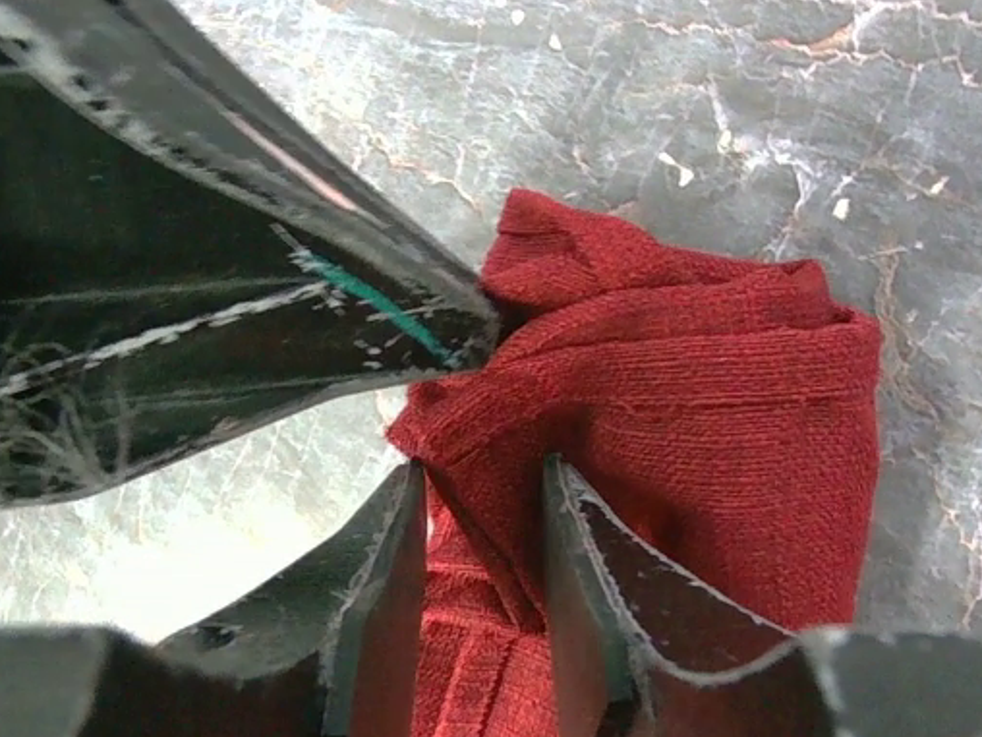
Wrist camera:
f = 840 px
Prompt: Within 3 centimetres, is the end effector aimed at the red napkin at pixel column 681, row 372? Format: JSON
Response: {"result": false}

